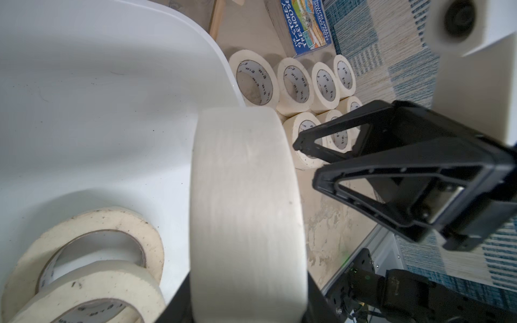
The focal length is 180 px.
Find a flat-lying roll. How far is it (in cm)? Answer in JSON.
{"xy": [325, 82], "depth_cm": 46.9}
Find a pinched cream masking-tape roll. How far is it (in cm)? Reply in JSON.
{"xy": [304, 121], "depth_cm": 38.3}
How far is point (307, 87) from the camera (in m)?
0.413
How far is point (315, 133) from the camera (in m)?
0.160
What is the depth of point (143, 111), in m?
0.243
